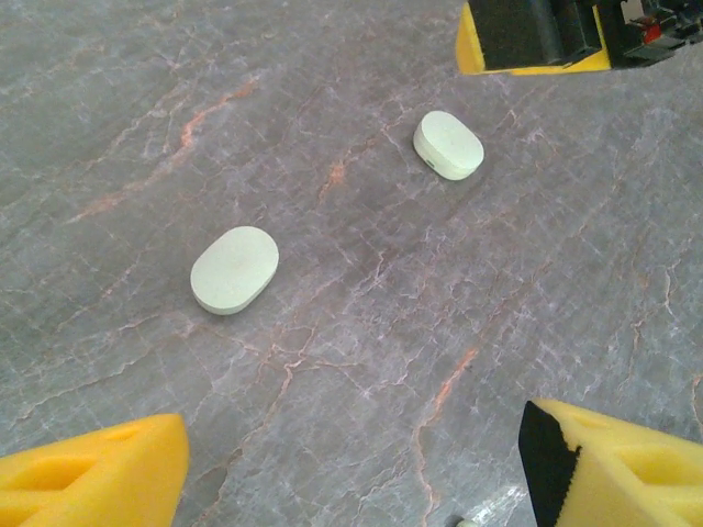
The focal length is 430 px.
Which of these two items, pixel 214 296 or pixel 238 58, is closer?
pixel 214 296

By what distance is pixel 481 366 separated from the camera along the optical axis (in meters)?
0.31

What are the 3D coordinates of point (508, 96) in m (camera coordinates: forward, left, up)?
(0.418, -0.157, 0.164)

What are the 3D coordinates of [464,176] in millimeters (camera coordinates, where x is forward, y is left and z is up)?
(354, -97, 73)

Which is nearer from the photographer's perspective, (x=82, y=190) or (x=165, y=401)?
(x=165, y=401)

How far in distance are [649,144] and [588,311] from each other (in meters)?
0.23

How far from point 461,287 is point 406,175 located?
0.10m

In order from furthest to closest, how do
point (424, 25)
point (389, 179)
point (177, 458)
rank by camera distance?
point (424, 25) > point (389, 179) > point (177, 458)

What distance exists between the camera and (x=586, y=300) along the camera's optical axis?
35.5 cm

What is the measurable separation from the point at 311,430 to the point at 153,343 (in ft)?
0.36

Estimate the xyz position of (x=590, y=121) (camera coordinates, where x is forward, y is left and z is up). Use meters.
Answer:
(0.436, -0.249, 0.146)

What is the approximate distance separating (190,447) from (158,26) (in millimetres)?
316

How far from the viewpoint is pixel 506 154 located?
0.39m

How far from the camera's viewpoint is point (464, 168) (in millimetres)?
342

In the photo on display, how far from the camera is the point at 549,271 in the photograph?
14.02 inches

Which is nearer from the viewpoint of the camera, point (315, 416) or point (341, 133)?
point (315, 416)

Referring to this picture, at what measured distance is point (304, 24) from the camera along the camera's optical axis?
0.38m

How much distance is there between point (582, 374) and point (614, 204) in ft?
0.57

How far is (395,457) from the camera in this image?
0.896 ft

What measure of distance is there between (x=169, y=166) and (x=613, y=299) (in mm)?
369

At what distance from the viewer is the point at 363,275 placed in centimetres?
31.1

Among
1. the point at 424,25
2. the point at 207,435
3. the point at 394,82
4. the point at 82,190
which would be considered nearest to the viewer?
the point at 207,435

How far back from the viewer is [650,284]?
380 mm
